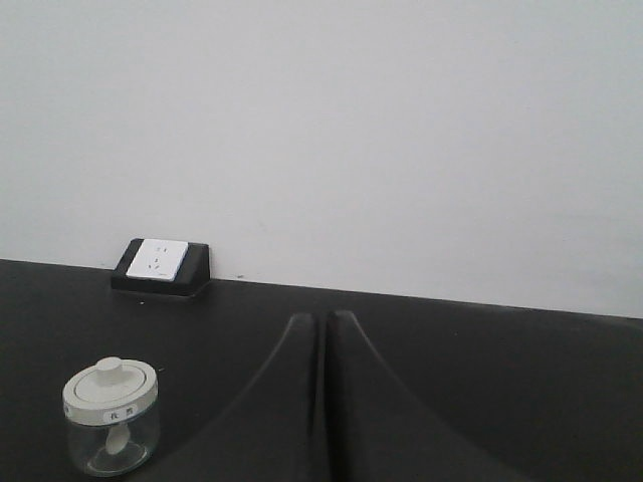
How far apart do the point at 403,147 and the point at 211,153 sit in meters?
0.33

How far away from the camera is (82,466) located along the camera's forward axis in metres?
0.46

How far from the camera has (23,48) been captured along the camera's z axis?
0.86 metres

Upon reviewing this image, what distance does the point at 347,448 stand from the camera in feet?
0.23

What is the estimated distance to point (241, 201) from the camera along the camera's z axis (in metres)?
0.89

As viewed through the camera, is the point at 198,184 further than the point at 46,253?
No

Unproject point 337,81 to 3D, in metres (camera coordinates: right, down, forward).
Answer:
(0.025, -0.231, 0.802)

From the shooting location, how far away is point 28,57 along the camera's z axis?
2.851ft

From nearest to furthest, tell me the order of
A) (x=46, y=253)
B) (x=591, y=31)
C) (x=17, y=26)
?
(x=591, y=31) < (x=17, y=26) < (x=46, y=253)

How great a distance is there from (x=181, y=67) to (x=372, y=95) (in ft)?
1.06

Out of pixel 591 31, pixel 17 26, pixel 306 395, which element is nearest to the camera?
pixel 306 395

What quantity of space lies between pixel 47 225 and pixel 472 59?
82.8 centimetres

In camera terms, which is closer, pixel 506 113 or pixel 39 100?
pixel 506 113

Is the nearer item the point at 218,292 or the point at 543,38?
the point at 543,38

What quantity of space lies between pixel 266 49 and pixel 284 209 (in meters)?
0.27

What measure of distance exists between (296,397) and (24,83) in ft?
3.27

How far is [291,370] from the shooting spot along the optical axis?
0.09m

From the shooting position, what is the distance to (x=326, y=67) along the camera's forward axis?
0.80 metres

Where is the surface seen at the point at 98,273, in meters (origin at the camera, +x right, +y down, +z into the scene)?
(-0.422, 0.093, 0.947)

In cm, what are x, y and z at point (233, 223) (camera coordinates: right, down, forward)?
(-16.1, -0.3, 90.7)

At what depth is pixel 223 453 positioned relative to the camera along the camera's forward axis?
6.6 cm

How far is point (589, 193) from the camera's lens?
793 mm

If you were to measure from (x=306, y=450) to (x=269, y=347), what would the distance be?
654 mm
